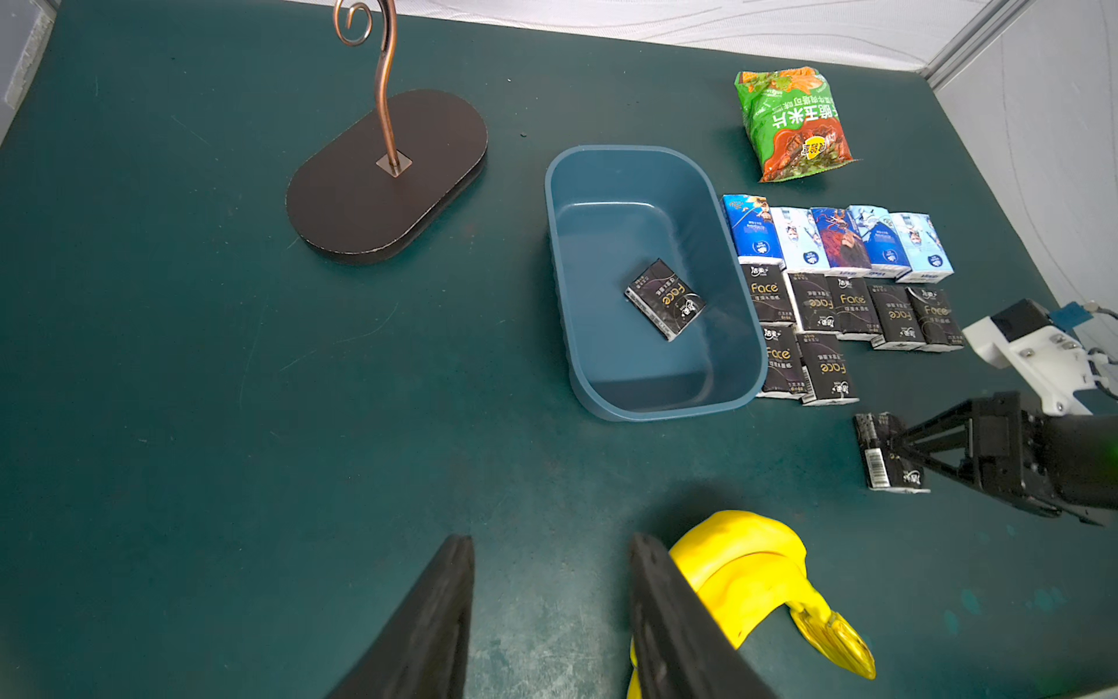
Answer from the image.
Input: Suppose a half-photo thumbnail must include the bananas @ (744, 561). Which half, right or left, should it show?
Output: right
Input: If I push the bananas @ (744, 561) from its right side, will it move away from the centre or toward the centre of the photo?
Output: toward the centre
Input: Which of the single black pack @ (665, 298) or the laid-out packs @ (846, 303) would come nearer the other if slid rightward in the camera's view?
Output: the single black pack
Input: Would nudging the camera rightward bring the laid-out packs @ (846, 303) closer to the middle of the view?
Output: yes
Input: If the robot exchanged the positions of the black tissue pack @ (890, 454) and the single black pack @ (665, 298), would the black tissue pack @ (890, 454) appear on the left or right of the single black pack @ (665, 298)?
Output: left
